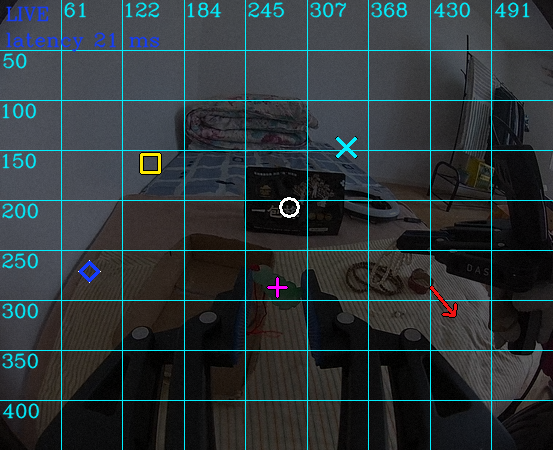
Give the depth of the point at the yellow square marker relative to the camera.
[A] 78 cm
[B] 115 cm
A
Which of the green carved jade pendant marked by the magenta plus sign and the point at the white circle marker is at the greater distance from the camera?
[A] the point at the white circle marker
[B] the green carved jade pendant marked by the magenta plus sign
A
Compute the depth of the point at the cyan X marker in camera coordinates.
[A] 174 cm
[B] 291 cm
A
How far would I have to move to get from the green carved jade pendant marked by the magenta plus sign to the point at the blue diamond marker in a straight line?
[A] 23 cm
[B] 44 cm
B
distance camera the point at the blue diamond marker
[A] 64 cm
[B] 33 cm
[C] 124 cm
B
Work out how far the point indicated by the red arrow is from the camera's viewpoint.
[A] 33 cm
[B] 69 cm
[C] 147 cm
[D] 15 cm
A
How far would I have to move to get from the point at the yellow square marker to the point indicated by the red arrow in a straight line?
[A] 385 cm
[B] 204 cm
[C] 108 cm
C
